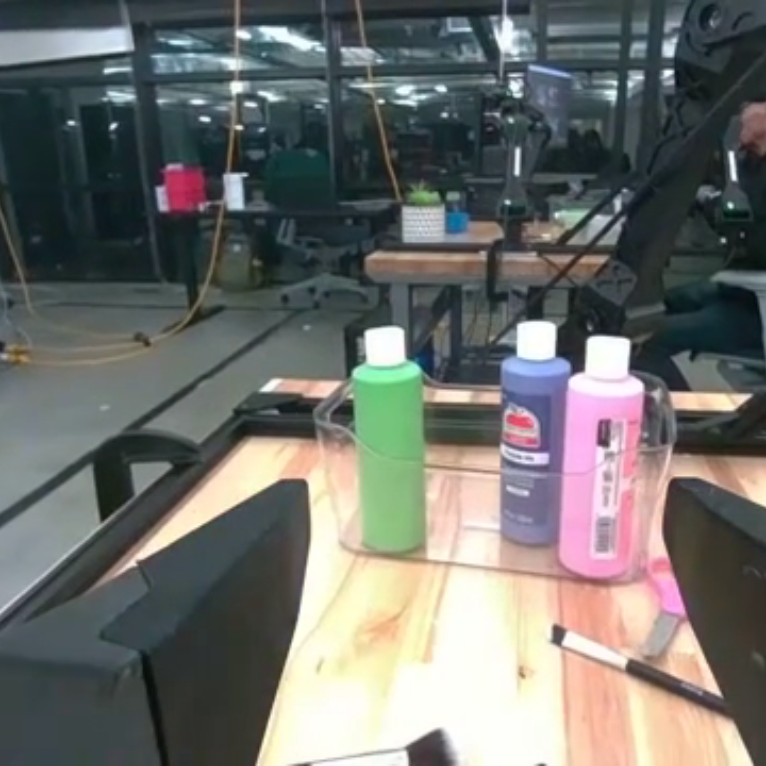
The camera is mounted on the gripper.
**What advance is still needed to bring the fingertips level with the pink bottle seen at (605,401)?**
Roughly 31.2 cm.

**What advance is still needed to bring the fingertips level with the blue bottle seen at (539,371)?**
Roughly 35.6 cm.

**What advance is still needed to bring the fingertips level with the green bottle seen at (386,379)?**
Roughly 34.3 cm.

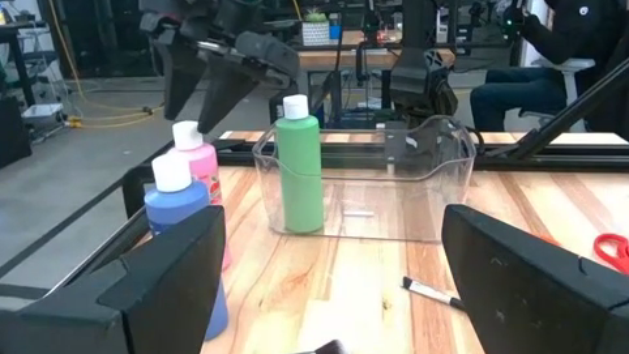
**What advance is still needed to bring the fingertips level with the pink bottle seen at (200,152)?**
Roughly 29.8 cm.

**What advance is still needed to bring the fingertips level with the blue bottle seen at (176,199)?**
Roughly 19.2 cm.

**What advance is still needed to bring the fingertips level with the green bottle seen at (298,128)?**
Roughly 34.6 cm.

